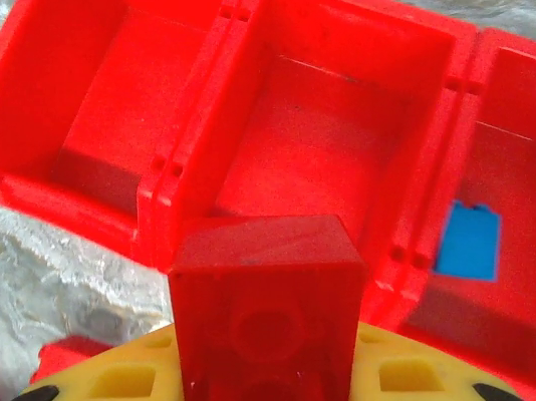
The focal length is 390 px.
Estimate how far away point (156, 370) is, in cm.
7.0
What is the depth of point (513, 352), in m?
0.239
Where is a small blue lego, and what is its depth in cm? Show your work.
Location: (470, 249)
Edges: (464, 277), (476, 206)
Apparent span = √((476 - 464)² + (277 - 206)²) = 72 px
Real span ≈ 4.2 cm
Depth = focal length · real span / apparent span = 390 · 4.2 / 72 = 22.8 cm
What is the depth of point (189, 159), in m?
0.193
